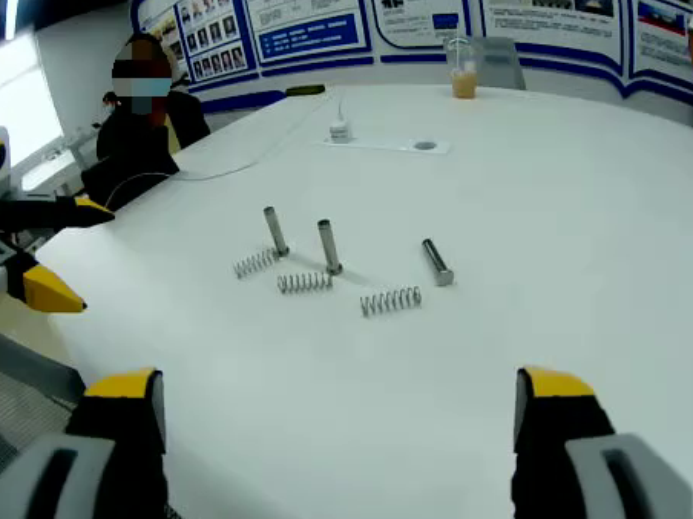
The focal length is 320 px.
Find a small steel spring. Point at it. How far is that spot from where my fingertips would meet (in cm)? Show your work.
Where the fingertips would meet: pixel (351, 369), depth ≈ 12.5 cm
Small steel spring: pixel (399, 299), depth ≈ 27.6 cm
Forward = object depth - fingertip depth = 27.6 - 12.5 = 15.1 cm
Right of the fingertips ≈ 4.7 cm
Down from the fingertips ≈ 0.6 cm
Straight-line distance = sqrt(forward^2 + right^2 + down^2) = sqrt(15.1^2 + 4.7^2 + 0.6^2) = 15.8 cm
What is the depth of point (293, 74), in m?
2.708
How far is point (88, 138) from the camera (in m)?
1.060
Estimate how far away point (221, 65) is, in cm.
304.4
